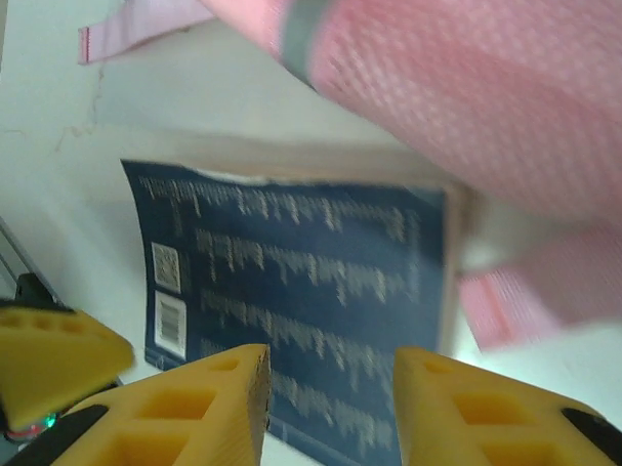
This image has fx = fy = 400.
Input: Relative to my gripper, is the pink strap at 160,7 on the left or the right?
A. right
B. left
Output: B
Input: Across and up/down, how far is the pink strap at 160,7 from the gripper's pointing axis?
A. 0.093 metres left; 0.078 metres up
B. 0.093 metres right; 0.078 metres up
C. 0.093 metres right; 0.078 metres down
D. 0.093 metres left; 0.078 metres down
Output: A
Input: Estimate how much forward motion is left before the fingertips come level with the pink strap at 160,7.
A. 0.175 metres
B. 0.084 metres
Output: A
